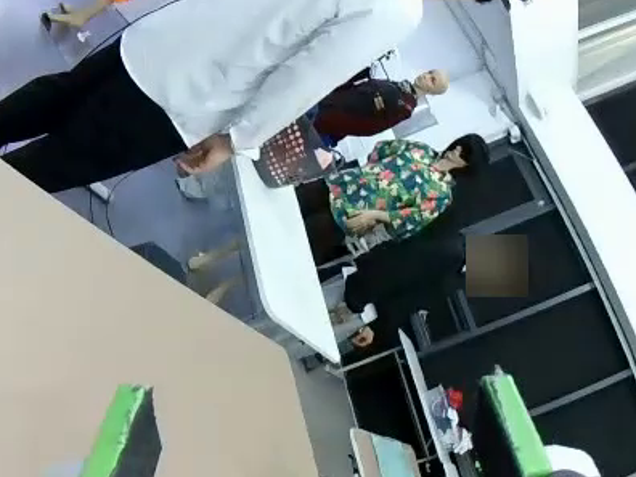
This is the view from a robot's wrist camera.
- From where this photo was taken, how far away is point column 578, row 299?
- Roughly 4031 millimeters
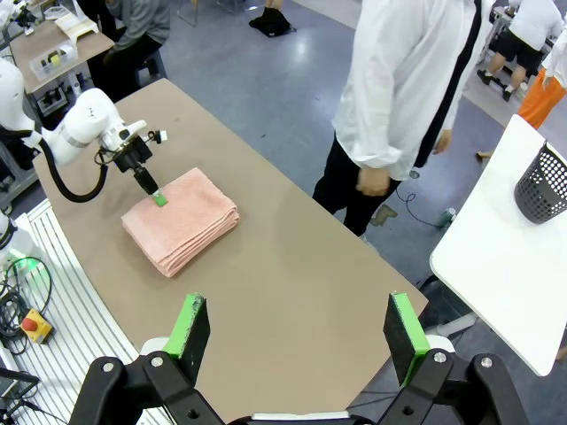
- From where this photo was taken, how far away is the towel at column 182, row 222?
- Roughly 748 millimeters
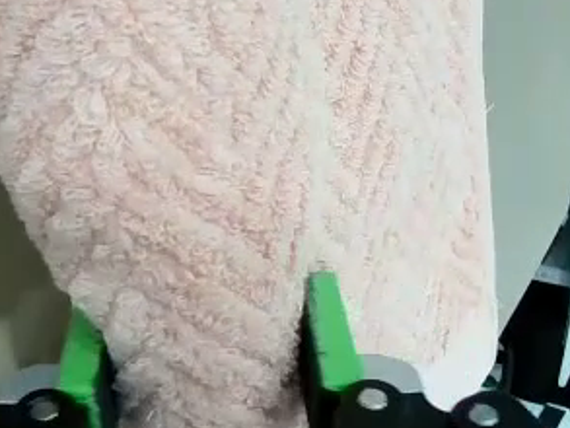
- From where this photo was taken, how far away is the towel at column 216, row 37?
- Roughly 121 millimeters
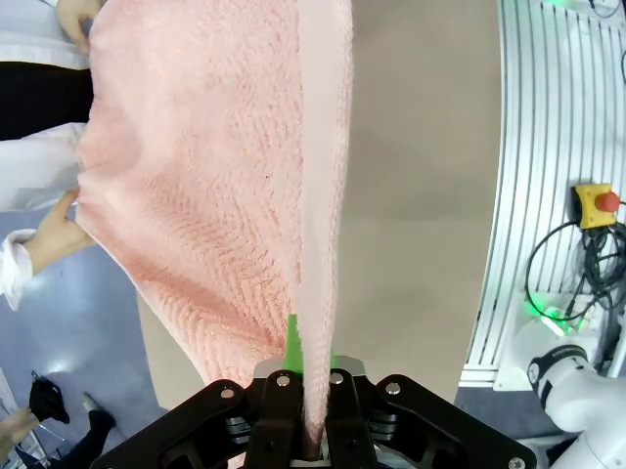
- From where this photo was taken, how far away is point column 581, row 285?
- Roughly 579 millimeters
